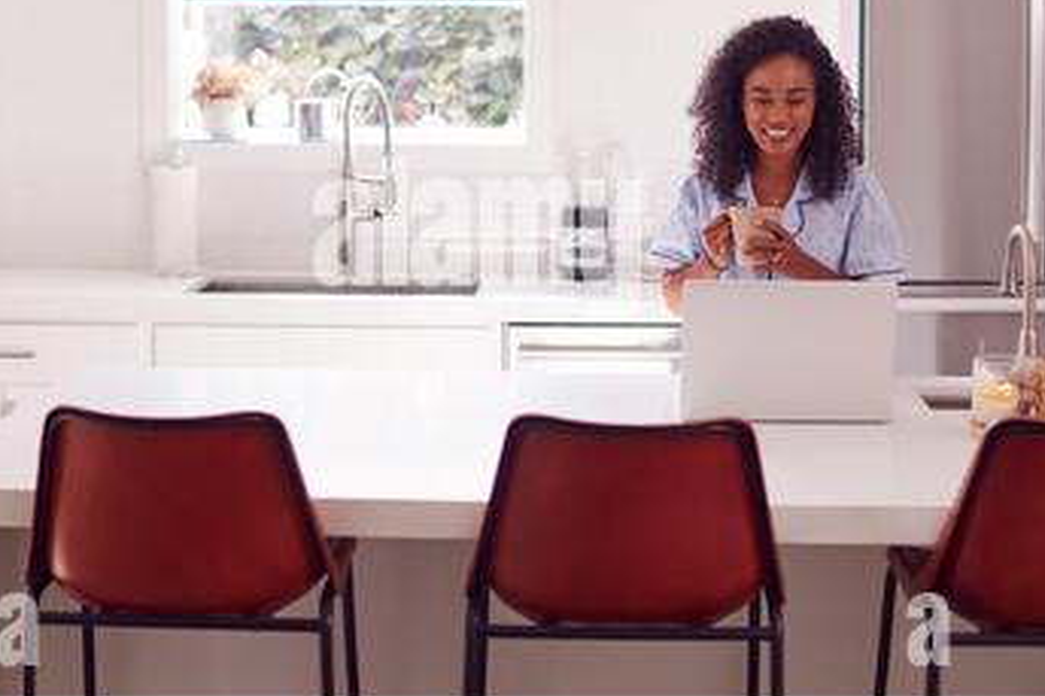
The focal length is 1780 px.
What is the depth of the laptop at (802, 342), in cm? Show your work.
Edges: (681, 351), (897, 351)
True span ~ 34.4 cm
Span in the image = 897 - 681 = 216 px
Depth = focal length * true span / span in the image = 1780 * 34.4 / 216 = 283.5 cm
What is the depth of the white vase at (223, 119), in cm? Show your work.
Edges: (202, 119), (247, 119)
True span ~ 13.2 cm
Span in the image = 247 - 202 = 45 px
Depth = focal length * true span / span in the image = 1780 * 13.2 / 45 = 522.1 cm
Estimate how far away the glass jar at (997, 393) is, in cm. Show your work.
Edges: (983, 354), (981, 433)
True span ~ 12.7 cm
Span in the image = sqrt((983 - 981)**2 + (433 - 354)**2) = 79 px
Depth = focal length * true span / span in the image = 1780 * 12.7 / 79 = 286.2 cm
